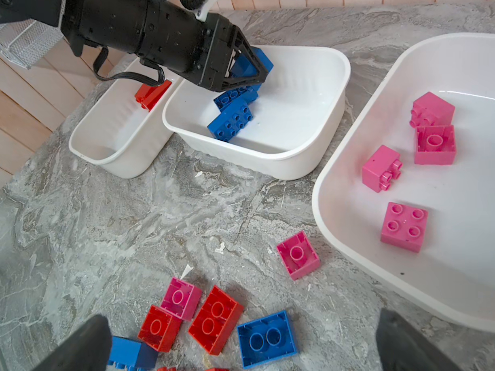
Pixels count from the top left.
Suppose this photo were printed on window glass so it reads correctly from indoors. Seen from outdoors, is the pink brick near x=405, y=223 to the left or right of the blue brick near x=267, y=342? left
With left and right reversed by mistake, which of the pink brick near x=405, y=223 or the blue brick near x=267, y=342 would be picked as 'the one on the right'? the blue brick
Cutting away the image from the bottom up, is the blue brick near x=267, y=342 gone before the pink brick near x=405, y=223? yes
